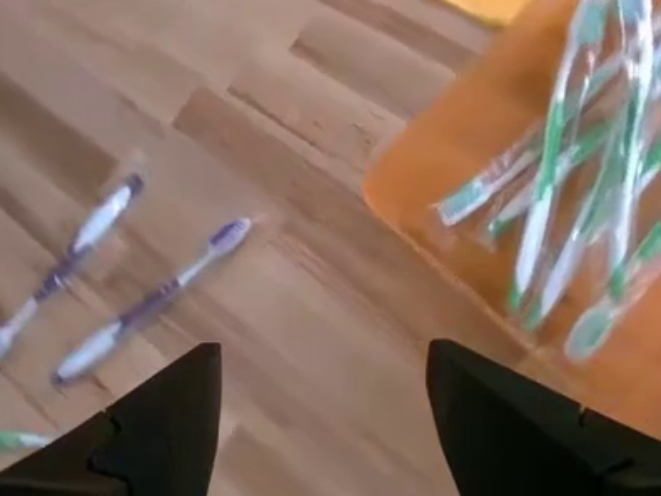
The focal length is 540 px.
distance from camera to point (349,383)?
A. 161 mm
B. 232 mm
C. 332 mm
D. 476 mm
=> C.
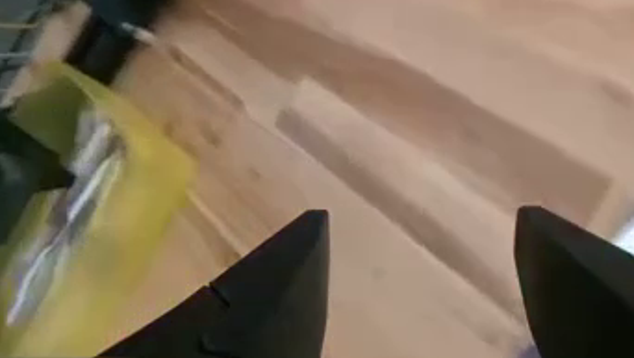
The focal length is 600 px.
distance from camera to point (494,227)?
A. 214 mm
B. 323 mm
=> B.
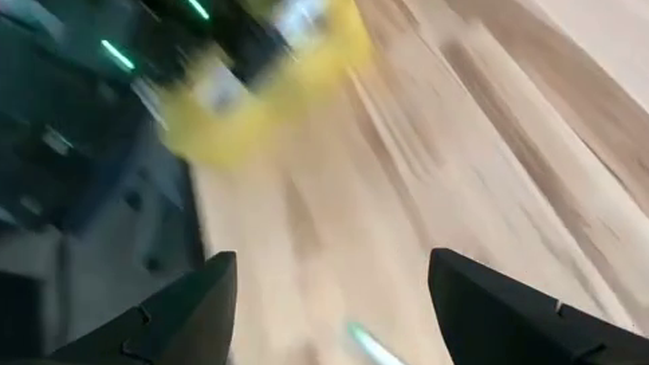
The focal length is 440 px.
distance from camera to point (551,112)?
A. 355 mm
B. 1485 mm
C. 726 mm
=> A.
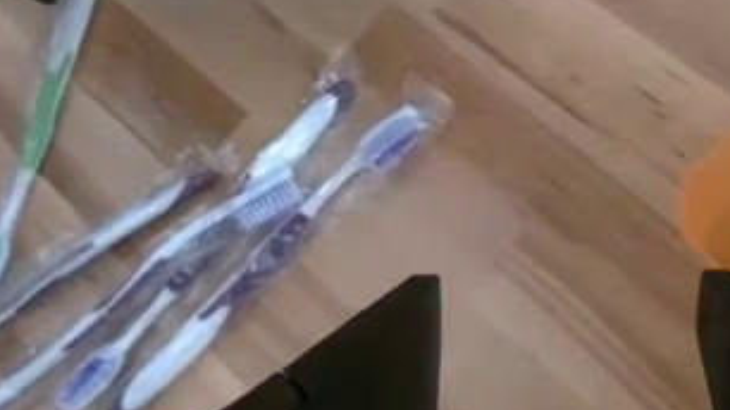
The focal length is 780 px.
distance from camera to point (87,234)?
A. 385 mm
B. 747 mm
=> A.
